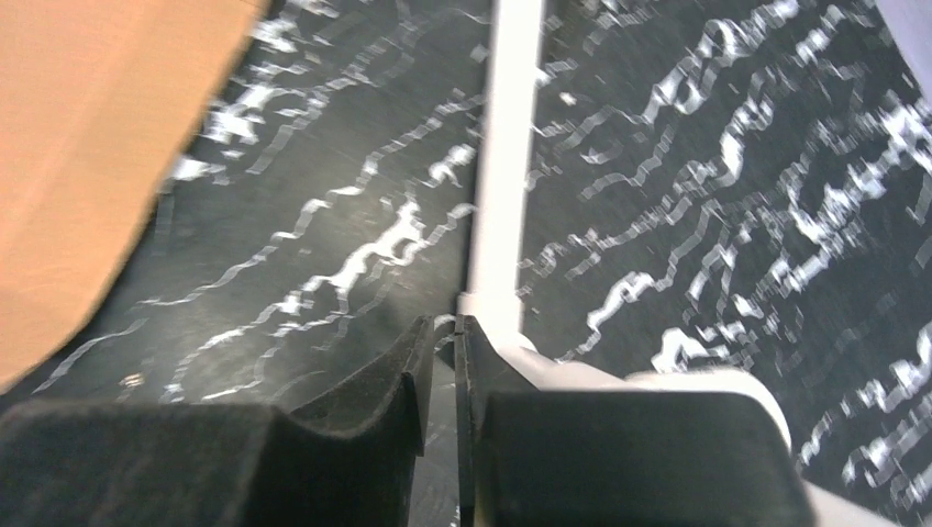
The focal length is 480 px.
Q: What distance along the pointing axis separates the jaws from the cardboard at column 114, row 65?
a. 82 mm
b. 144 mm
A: b
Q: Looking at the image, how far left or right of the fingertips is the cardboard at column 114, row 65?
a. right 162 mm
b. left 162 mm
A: b
